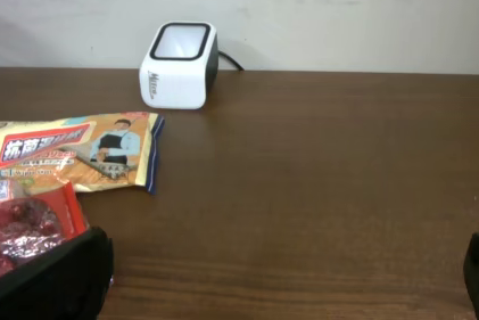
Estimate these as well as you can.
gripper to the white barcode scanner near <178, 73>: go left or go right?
left
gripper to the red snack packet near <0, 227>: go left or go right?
left
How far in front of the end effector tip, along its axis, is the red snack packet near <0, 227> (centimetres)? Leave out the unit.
13.3
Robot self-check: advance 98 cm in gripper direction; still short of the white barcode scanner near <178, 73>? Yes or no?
no
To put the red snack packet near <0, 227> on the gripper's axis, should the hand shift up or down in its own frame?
down
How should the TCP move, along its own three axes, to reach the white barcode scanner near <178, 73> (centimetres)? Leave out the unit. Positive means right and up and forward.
(-14.6, -8.2, 39.2)
